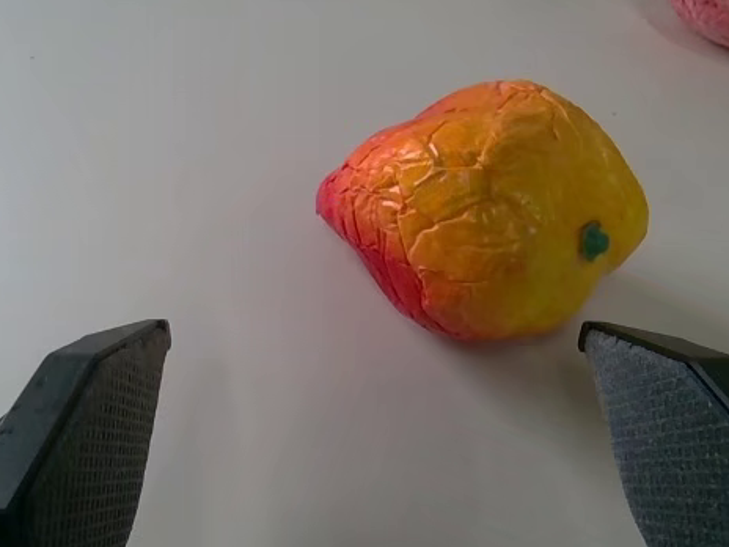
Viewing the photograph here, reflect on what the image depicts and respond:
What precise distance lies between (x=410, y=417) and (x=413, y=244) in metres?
0.036

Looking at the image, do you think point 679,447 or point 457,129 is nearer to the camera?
point 679,447

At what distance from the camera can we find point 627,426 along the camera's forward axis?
0.092 meters

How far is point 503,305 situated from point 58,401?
0.267ft

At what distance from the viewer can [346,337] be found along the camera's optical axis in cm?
14.0

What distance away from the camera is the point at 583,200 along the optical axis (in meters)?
0.119

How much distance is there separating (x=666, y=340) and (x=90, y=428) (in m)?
0.077

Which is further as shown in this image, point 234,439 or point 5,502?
point 234,439

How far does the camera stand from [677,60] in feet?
0.713

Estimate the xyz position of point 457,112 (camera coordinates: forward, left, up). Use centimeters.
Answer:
(12.3, -1.8, 3.1)

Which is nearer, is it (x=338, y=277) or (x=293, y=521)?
(x=293, y=521)

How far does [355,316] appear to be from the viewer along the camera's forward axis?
0.472 feet

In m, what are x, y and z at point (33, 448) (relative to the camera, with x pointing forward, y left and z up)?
(0.060, 0.034, -0.018)

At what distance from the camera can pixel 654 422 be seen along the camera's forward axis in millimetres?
84

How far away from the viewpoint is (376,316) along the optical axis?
0.473ft

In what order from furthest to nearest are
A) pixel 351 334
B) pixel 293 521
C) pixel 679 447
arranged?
1. pixel 351 334
2. pixel 293 521
3. pixel 679 447

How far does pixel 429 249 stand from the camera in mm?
119

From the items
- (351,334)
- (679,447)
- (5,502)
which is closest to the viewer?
(5,502)

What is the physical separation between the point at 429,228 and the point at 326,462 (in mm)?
49

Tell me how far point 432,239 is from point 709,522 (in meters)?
0.064

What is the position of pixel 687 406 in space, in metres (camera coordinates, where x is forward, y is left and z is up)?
(0.076, -0.039, -0.016)

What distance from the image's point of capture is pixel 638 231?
0.129m
